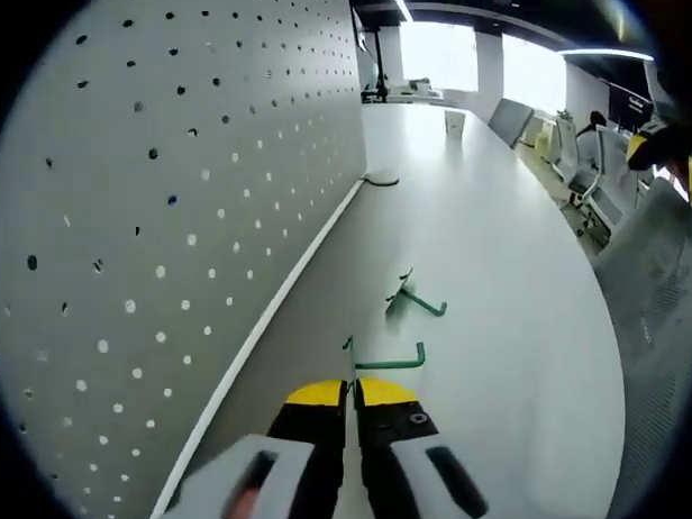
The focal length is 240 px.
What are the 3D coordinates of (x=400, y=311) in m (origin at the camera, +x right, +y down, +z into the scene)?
(0.043, 0.041, 0.183)

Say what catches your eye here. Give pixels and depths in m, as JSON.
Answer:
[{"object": "white desk", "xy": [512, 285], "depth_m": 0.186}, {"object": "upright pegboard", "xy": [174, 196], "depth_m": 0.093}]

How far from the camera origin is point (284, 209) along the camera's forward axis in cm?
19.0

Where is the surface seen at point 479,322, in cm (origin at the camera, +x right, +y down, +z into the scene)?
(10.7, 5.0, 16.4)

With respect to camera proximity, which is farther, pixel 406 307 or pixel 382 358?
pixel 406 307

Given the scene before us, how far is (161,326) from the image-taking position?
9.3 cm

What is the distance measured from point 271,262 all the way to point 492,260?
21.4cm

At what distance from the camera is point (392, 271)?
8.57 inches

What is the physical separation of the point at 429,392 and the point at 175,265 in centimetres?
16.9

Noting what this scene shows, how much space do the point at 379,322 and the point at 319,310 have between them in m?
0.050

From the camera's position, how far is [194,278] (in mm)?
114

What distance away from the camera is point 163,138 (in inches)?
3.02

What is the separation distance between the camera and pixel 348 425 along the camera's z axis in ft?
0.398

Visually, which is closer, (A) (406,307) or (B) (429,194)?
(A) (406,307)

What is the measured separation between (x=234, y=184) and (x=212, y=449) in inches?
7.12

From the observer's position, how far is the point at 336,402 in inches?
3.07

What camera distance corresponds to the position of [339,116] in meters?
0.250

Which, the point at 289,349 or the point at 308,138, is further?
the point at 308,138
